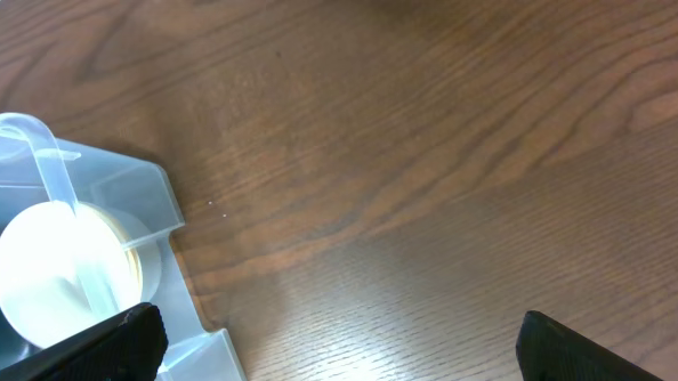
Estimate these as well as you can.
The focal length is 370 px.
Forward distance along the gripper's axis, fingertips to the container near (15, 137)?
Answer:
149 mm
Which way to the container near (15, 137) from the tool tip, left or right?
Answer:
Left
